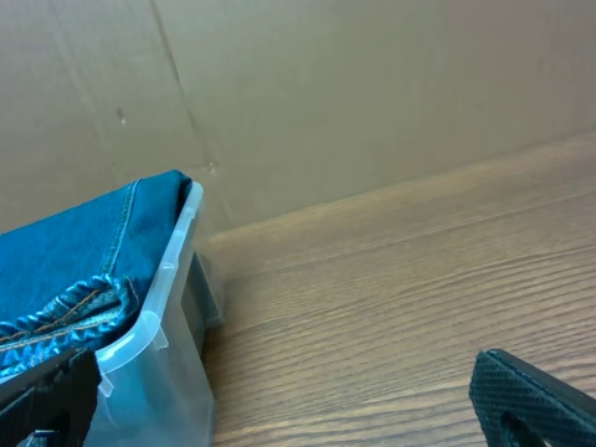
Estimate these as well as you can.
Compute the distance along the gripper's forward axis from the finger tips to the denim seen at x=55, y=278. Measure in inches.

8.0 in.

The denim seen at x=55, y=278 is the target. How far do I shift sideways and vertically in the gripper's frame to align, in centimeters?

18.8 cm left and 10.6 cm down.

